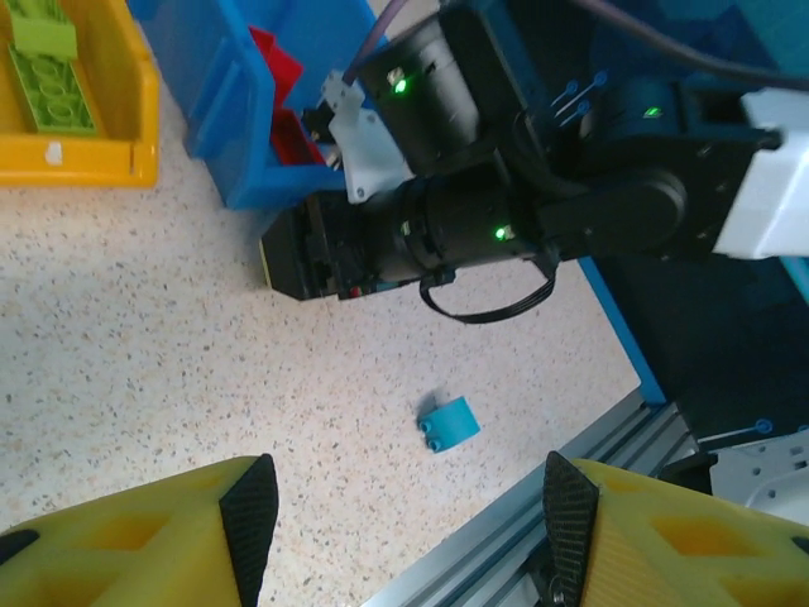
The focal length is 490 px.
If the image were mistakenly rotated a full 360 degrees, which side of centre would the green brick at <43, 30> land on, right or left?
left

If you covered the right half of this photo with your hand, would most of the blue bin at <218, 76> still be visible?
yes

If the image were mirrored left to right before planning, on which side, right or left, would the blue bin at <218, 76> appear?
right

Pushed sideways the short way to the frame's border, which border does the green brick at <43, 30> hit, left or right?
left

